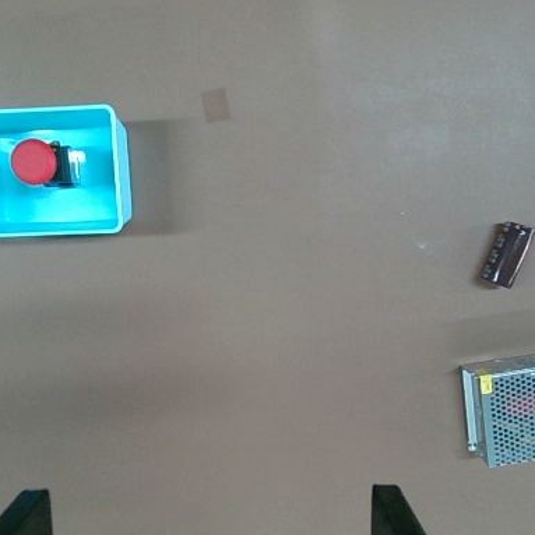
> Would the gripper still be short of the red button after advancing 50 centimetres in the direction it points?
no
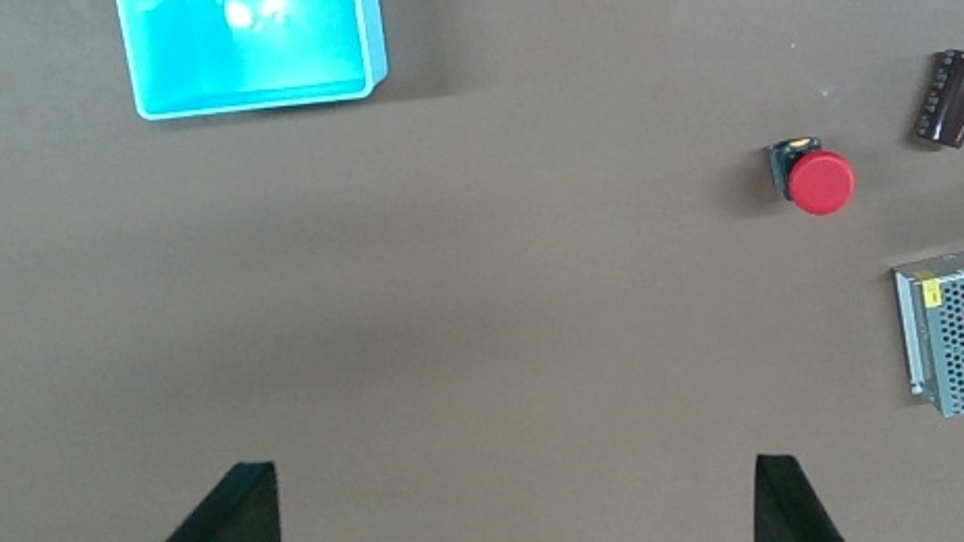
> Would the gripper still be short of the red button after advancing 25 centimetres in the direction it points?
yes
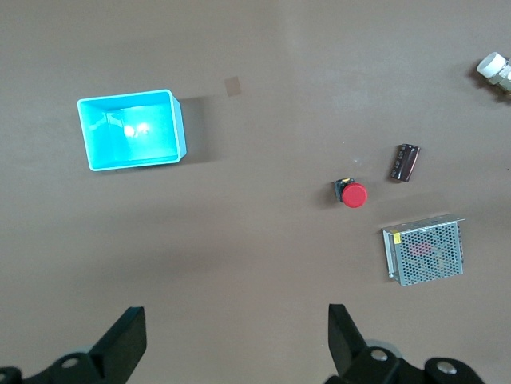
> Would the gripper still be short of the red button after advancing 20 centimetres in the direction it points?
yes
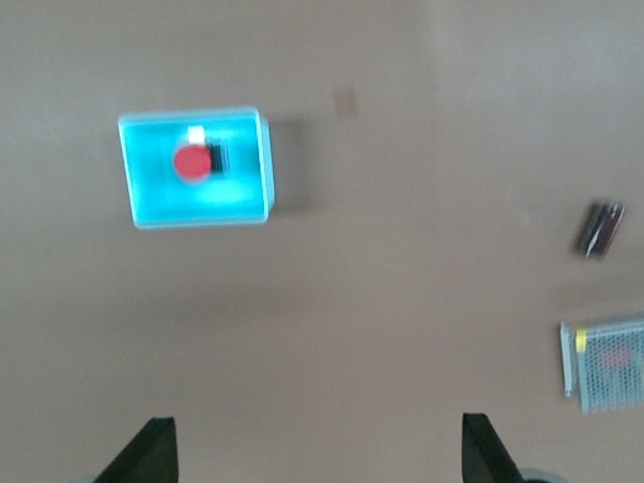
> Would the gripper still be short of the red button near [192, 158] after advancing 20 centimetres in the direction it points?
yes
